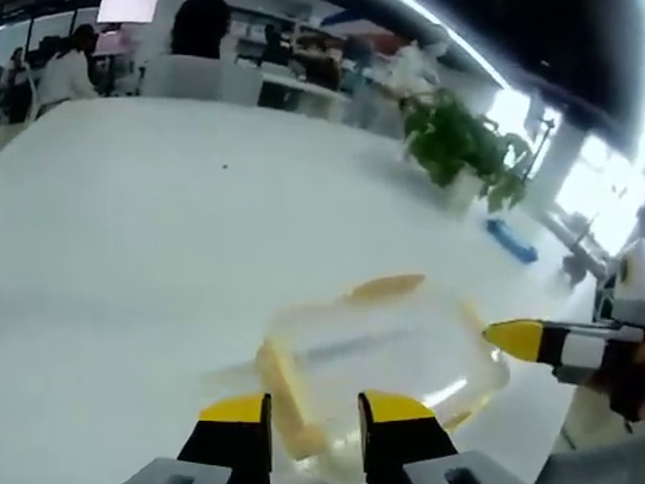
Compare the depth of the white table at 120,248 and the potted plant at 466,145; which is closer to the camera?
the white table
Tell me the distance between the white table at 120,248 and point 532,258. Answer in centimeters.
89.0 centimeters
Is point 444,250 nearer to the camera than point 323,63, or the other way round?
point 444,250
what is distance of point 132,330 to the camera
Answer in centimeters.
19.1 centimeters
What distance separates point 169,66 from the camera (centimeters)?
74.8 centimeters
how far away is point 532,258 from the camera in this shot
Answer in centimeters.
63.4 centimeters
Estimate how far from the lens point 371,58 is. Answer in centimeters.
403.4 centimeters
Point 169,66 and the potted plant at 466,145: distance (centimeters)?
95.7 centimeters
